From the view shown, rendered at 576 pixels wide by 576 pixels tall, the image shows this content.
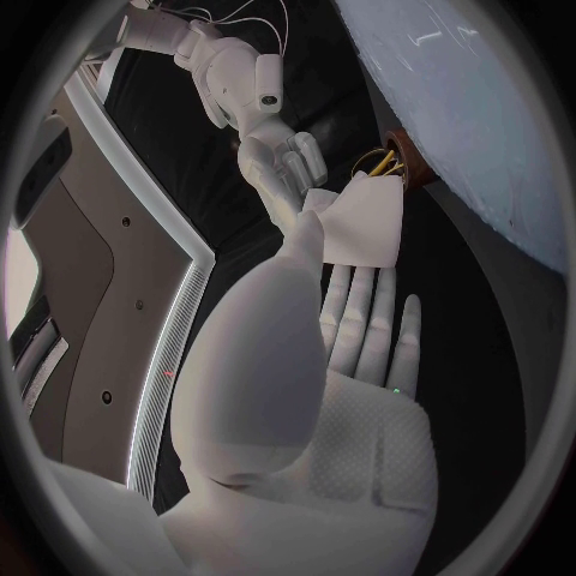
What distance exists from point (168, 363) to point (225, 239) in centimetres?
101.1

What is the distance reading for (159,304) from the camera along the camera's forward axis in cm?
101.6

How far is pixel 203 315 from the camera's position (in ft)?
3.984

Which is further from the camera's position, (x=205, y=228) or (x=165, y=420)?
(x=205, y=228)

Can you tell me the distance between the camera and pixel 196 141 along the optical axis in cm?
86.1

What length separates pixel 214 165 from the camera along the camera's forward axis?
99.5cm

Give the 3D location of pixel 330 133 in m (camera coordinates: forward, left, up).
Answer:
(0.837, -0.259, 0.792)

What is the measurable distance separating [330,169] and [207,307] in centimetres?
127.2

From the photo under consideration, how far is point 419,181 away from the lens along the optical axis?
0.180 meters

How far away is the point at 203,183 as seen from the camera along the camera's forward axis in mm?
1086

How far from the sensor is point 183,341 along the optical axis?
3.715 ft

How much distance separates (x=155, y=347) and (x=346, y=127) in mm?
1792

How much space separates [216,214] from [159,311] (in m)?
0.808

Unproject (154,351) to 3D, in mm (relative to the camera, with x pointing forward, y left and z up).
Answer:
(922, 1012, -373)

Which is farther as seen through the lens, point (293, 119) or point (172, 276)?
point (172, 276)

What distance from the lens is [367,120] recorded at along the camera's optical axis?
0.730m
